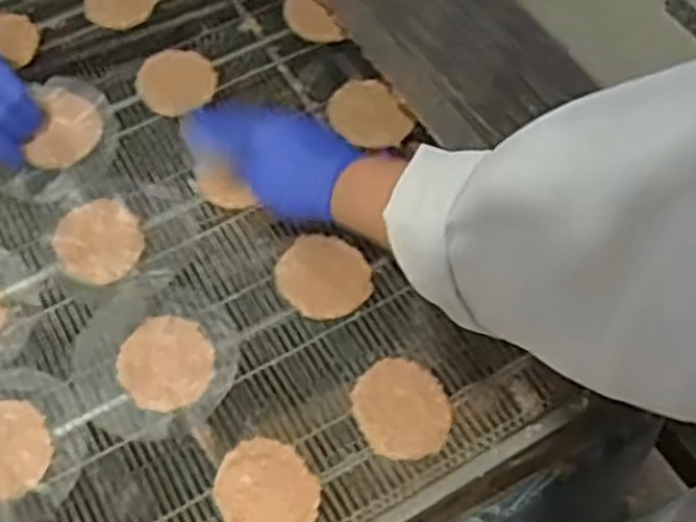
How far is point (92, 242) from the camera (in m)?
0.679
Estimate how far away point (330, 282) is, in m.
0.656
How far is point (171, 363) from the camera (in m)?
0.625
